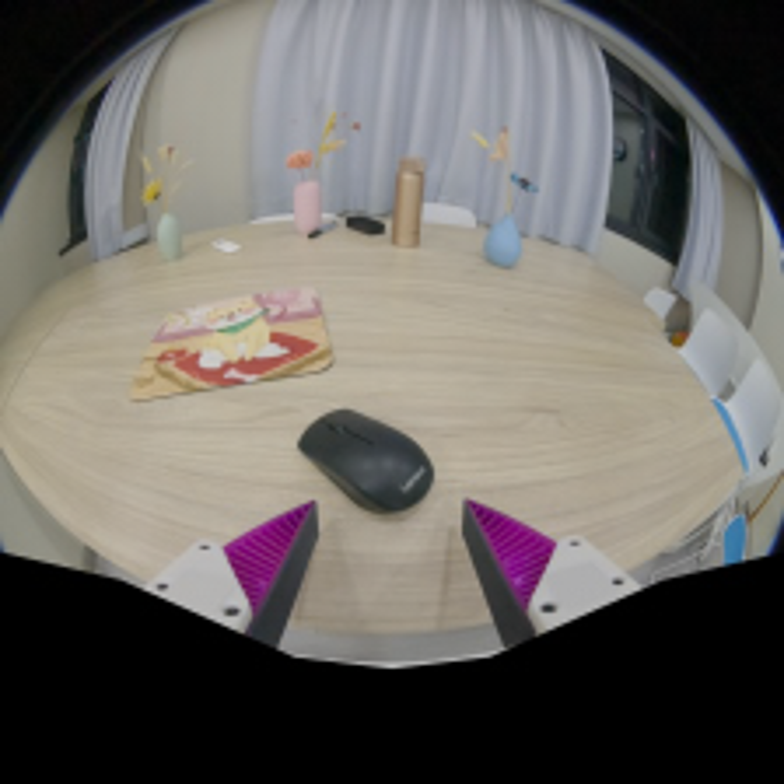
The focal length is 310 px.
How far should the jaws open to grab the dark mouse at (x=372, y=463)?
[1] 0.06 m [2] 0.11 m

1

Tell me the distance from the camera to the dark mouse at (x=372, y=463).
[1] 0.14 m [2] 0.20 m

2

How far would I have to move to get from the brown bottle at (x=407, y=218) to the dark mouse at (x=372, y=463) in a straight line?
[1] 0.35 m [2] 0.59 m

2

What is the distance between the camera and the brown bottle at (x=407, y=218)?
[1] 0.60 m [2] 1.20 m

1

